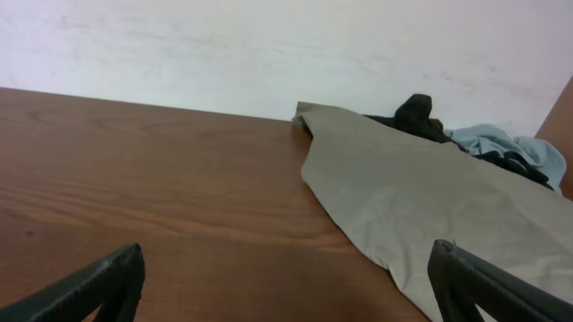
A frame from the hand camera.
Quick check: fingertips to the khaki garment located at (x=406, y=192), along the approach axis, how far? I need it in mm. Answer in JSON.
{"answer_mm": 250}
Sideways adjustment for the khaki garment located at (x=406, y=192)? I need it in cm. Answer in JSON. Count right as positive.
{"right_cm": 15.6}
